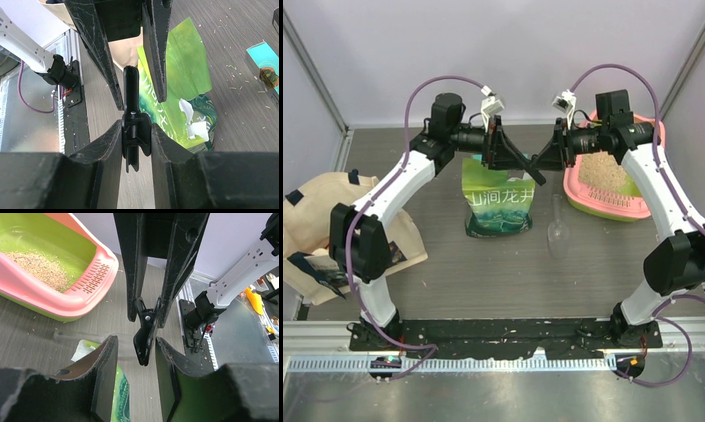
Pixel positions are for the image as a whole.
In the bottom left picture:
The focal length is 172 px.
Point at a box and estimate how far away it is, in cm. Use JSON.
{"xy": [98, 278], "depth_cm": 43.7}
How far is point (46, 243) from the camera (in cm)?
53.0
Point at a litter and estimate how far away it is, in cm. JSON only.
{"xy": [40, 267], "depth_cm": 46.7}
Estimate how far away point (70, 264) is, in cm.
53.5
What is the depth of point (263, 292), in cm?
101.9
